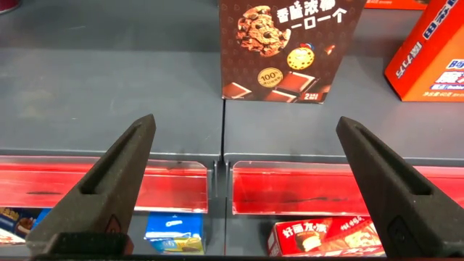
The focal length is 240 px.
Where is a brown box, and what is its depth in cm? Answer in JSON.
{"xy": [286, 36], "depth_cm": 16.9}
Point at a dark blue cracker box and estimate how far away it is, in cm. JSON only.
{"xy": [175, 236], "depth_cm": 42.1}
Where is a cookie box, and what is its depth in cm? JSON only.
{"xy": [424, 71], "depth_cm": 19.7}
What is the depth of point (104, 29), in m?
0.289
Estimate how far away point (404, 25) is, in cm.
30.8
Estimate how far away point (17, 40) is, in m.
0.271
